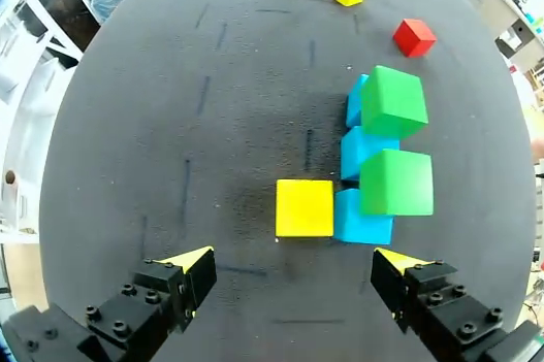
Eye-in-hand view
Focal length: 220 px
If the yellow cube at column 305, row 202 were spun around to face directly toward the red cube at column 414, row 38, which side of the picture would it be facing, left or right?
Answer: right
To drag the red cube at column 414, row 38 toward the centre of the photo, which way should it be pulled, left or right?
Answer: left
Would a robot be mistaken if it reported that the green cube at column 396, row 176 appears left of the yellow cube at column 305, row 202 in the camera image?
Answer: yes
Would you be wrong to say the green cube at column 396, row 176 is in neither the centre nor the right of the picture?
Answer: yes
